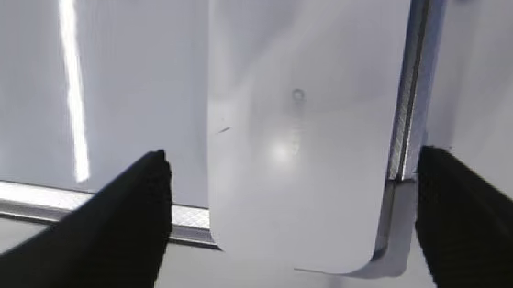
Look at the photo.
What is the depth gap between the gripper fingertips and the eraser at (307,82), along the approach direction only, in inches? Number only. 1.1
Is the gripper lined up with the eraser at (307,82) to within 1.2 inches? Yep.
